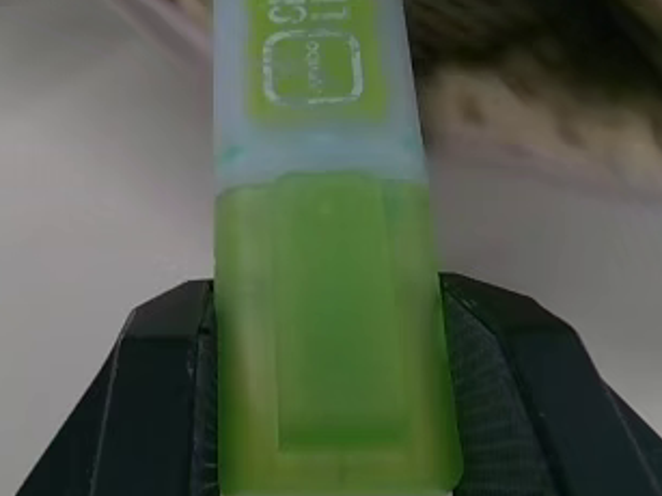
Can you see the light-green highlighter? (Y/N)
Answer: Y
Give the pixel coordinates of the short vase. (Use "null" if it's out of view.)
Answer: null
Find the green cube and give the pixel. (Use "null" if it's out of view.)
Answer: null
